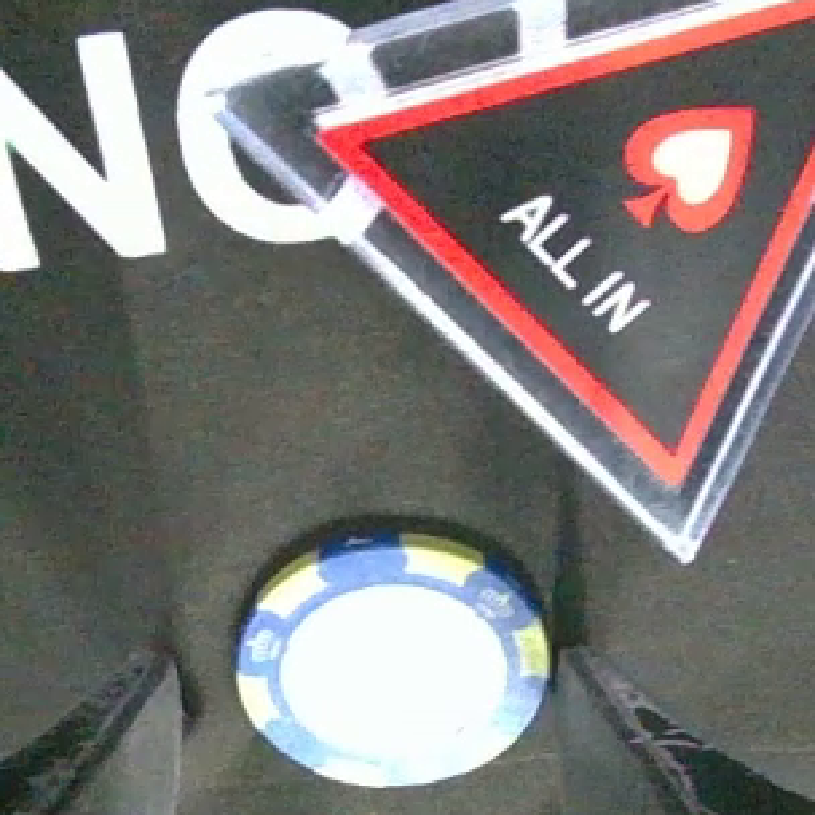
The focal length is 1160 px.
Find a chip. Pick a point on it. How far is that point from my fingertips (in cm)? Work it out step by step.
Where the fingertips would meet: pixel (370, 668), depth ≈ 14.9 cm
Chip: pixel (392, 636), depth ≈ 14.3 cm
Ahead = object depth − fingertip depth = 14.3 − 14.9 = -0.6 cm
Right of the fingertips ≈ 0.3 cm
Down from the fingertips ≈ -0.5 cm
Straight-line distance = √(ahead² + right² + down²) = √((-0.6)² + 0.3² + (-0.5)²) = 0.8 cm
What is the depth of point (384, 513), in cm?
13.7
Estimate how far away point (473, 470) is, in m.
0.13
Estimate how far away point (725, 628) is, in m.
0.15
